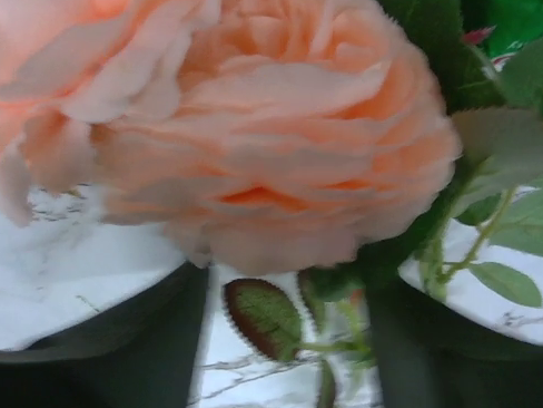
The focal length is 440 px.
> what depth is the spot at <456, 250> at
182 mm
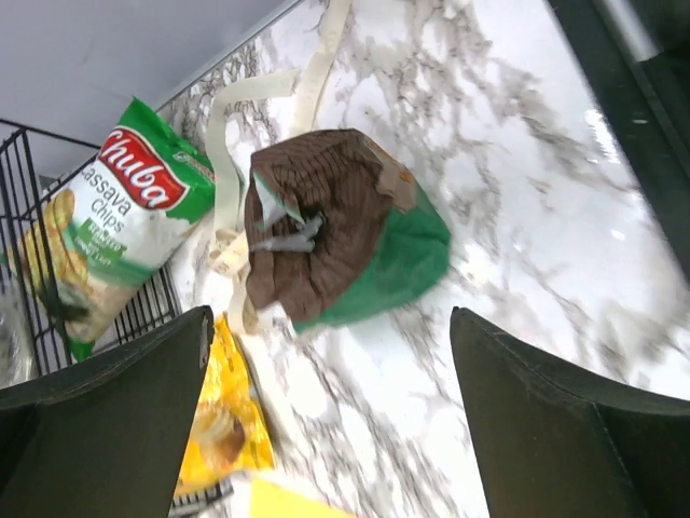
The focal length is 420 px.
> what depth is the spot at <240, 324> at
449 mm
